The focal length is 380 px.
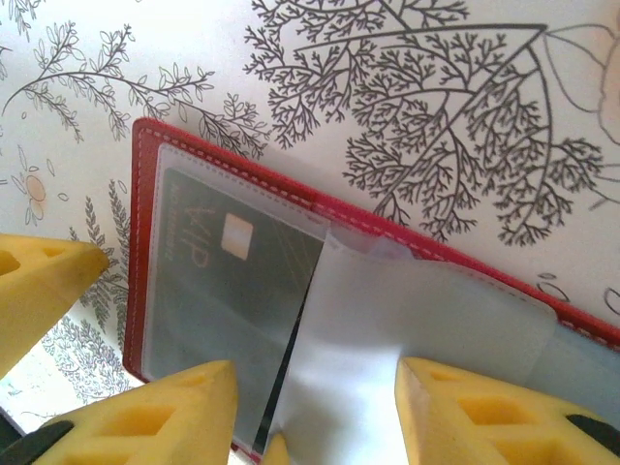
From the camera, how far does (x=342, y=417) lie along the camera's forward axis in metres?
0.105

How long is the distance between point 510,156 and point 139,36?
0.104 metres

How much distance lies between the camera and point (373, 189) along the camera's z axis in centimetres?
8.8

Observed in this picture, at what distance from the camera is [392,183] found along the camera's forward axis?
0.086 metres

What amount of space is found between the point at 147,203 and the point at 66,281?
40 mm

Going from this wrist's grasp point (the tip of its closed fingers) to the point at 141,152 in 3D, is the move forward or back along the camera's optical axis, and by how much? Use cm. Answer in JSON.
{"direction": "forward", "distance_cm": 2.2}

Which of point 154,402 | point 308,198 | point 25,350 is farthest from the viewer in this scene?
point 25,350

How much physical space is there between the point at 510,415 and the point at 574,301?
2.6cm

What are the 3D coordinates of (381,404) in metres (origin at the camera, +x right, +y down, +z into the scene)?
(0.018, 0.046, 0.100)

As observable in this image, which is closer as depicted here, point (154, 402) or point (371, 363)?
point (154, 402)

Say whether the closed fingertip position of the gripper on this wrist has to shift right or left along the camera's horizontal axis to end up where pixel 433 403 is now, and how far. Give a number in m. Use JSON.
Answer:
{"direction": "right", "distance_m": 0.021}

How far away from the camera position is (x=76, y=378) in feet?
0.630

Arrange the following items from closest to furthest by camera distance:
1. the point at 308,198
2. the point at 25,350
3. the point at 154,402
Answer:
the point at 154,402
the point at 308,198
the point at 25,350

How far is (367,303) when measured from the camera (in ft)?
0.296

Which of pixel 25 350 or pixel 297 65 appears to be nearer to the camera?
pixel 297 65

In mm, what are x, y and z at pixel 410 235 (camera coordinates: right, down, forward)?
(22, 1, 85)

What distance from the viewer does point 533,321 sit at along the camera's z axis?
76mm

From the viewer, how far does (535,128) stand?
0.229 feet

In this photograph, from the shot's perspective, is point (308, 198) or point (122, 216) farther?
point (122, 216)

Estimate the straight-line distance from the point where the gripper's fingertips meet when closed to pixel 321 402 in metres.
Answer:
0.018

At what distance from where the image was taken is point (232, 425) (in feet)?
0.295

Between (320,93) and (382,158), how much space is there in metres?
0.021

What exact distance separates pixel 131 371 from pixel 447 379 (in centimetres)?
13.4

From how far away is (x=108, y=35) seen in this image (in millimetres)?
114

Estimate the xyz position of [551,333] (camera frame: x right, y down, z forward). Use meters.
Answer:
(0.048, 0.021, 0.076)

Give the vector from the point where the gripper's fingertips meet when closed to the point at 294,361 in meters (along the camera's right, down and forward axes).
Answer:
(-0.006, 0.001, 0.012)

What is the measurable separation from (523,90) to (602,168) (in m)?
0.020
